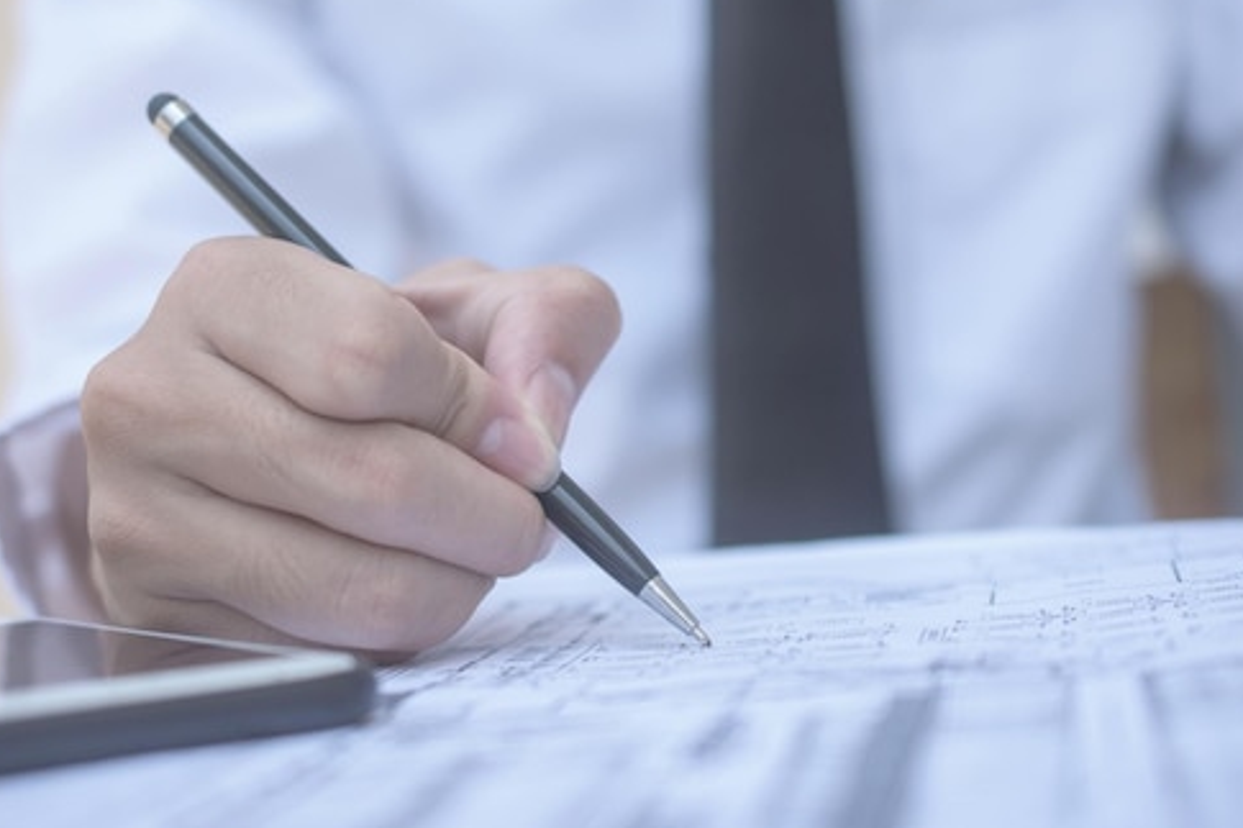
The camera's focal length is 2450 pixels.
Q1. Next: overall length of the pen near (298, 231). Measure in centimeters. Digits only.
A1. 13.0

